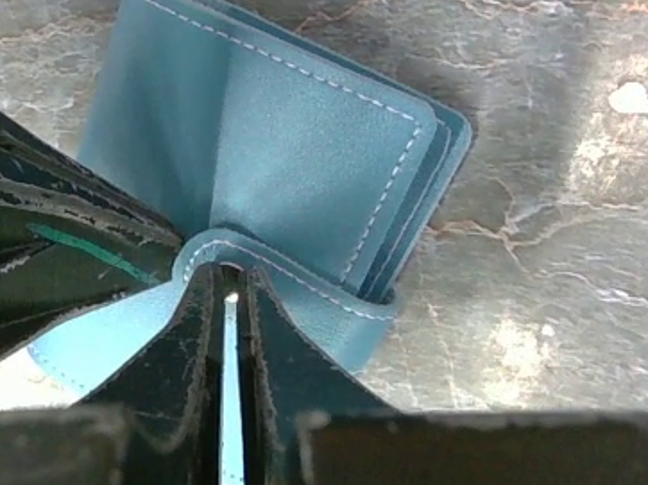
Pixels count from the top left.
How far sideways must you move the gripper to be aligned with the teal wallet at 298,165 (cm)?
right 1.4 centimeters
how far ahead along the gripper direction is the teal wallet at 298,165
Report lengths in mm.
about 13 millimeters
